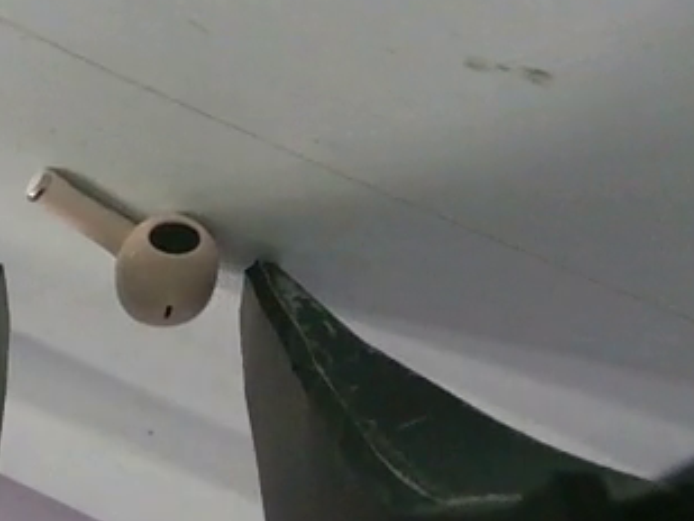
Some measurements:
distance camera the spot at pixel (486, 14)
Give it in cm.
8.8
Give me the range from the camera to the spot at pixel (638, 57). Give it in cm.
8.7
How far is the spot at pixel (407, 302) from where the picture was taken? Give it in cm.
14.5
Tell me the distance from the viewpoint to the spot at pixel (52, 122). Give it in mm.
131
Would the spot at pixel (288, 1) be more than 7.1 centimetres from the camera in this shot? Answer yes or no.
yes
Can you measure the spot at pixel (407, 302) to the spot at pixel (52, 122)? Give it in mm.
57
